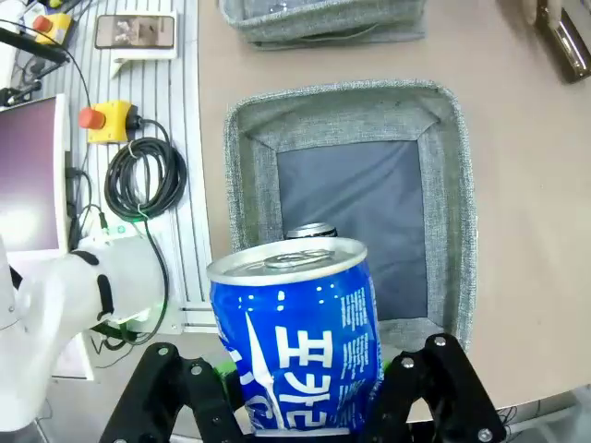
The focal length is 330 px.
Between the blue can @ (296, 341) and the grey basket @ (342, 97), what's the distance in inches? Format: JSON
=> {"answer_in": 10.6}
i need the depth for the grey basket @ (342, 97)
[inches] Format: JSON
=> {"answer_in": 11.9}
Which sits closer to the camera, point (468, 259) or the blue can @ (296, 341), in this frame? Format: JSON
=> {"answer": "blue can @ (296, 341)"}
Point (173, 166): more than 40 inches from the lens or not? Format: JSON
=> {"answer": false}
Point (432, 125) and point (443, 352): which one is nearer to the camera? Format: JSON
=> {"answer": "point (443, 352)"}
